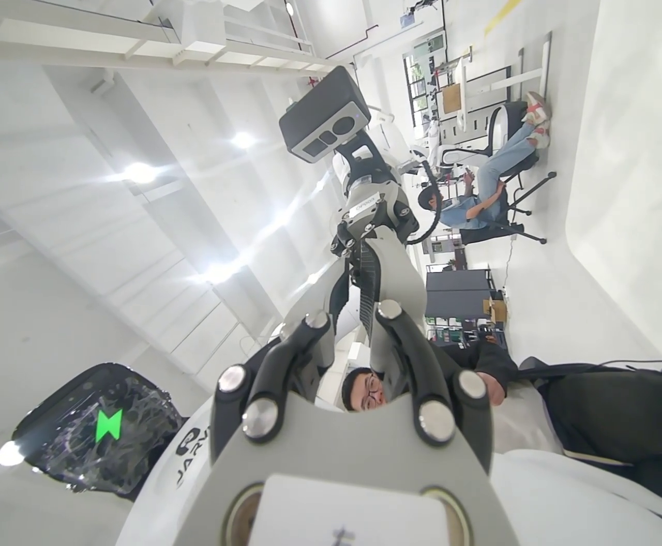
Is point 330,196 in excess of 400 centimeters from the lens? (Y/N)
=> Y
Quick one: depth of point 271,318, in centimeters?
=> 526.3 centimeters.
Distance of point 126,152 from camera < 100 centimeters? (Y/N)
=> N
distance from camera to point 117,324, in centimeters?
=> Maybe 335.6 centimeters.
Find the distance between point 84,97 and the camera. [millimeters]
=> Depth: 3116 millimeters.
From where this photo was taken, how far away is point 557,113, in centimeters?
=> I'd say 178.7 centimeters.
